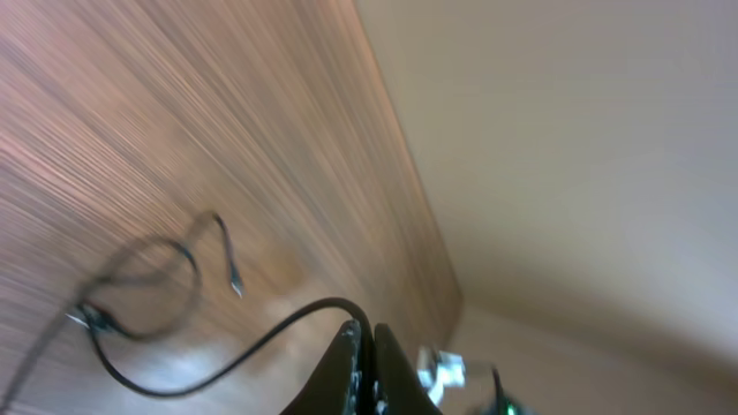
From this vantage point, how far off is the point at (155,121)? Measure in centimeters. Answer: About 30.1 cm.
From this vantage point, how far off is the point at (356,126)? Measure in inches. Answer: About 20.5 in.
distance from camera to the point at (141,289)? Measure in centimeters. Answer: About 31.4 cm.
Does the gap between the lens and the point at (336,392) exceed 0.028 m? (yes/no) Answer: Yes.
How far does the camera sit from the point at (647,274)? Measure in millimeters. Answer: About 621 mm.
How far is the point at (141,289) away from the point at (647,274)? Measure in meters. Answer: About 0.728 m.
